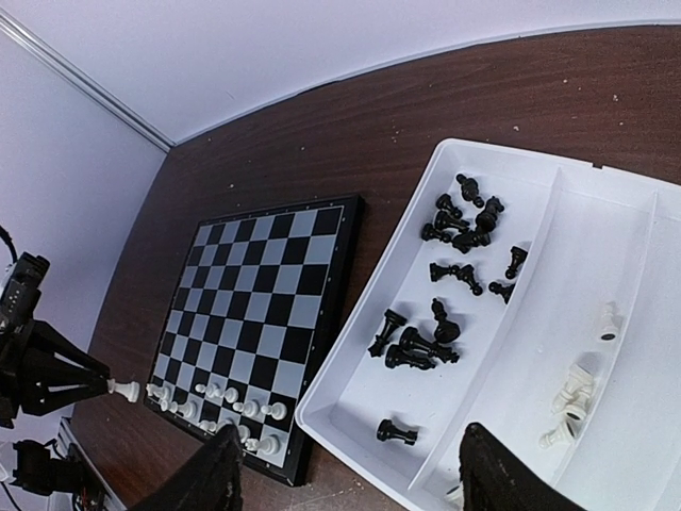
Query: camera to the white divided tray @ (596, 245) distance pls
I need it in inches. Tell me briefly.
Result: Relative to the camera, the white divided tray @ (596, 245) sits at a depth of 9.0 inches.
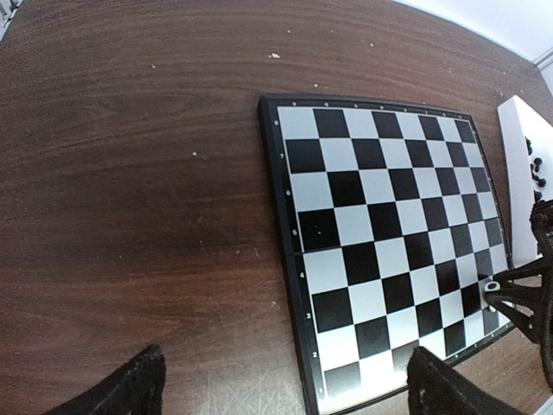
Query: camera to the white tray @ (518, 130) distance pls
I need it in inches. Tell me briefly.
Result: Relative to the camera, the white tray @ (518, 130) sits at a depth of 12.6 inches.
